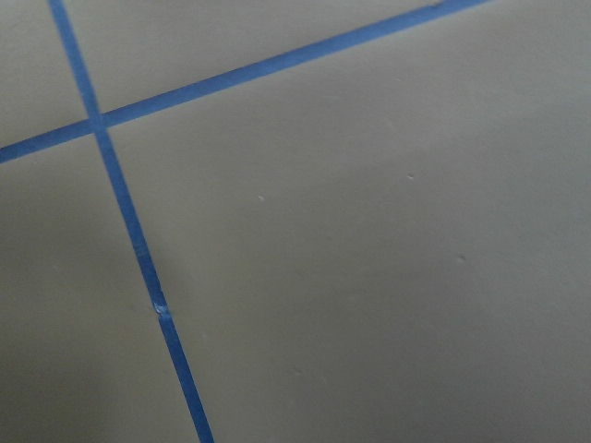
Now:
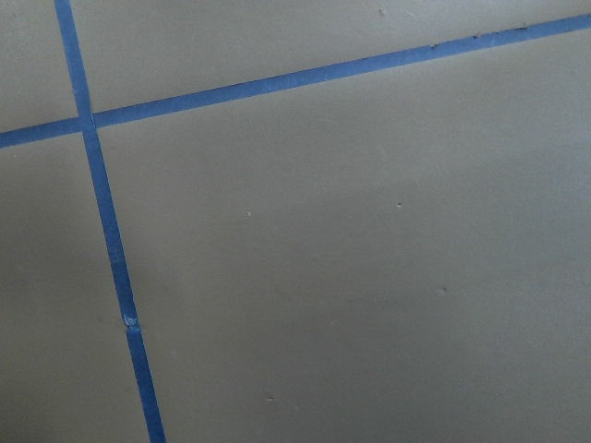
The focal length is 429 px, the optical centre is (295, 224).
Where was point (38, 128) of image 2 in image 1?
[52, 134]
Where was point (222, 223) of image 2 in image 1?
[235, 210]
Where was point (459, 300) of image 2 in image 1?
[477, 266]
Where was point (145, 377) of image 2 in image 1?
[179, 358]
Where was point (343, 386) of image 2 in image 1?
[366, 356]
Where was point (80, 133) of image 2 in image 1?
[92, 134]
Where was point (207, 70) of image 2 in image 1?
[205, 58]
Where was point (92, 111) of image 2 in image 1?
[101, 111]
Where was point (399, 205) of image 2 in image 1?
[410, 176]
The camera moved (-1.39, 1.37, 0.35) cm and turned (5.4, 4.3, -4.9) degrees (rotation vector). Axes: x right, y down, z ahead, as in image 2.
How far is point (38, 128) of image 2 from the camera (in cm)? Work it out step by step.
In image 1: (52, 134)
Lens distortion: small
With the camera's turn undone = (52, 134) rotated by (-5.4, -4.3, 4.9) degrees = (20, 150)
Shift in y = 150 - 128 = 22 px
Pixels from centre = 150 - 224 = -74 px
Depth = (focal length * move down - pixels from centre * move ahead) / shift = (429 * 1.37 - (-74) * 0.35) / 22 = (587.73 - (-25.9)) / 22 = 613.63 / 22 = 27.9 cm
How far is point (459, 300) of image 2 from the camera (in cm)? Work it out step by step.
In image 1: (477, 266)
Lens distortion: small
With the camera's turn undone = (477, 266) rotated by (-5.4, -4.3, 4.9) degrees = (437, 319)
Shift in x = 437 - 459 = -22 px
Pixels from centre = 437 - 295 = 142 px
Depth = (focal length * move right - pixels from centre * move ahead) / shift = (429 * (-1.39) - 142 * 0.35) / (-22) = (-596.31 - 49.7) / (-22) = -646.01 / (-22) = 29.4 cm
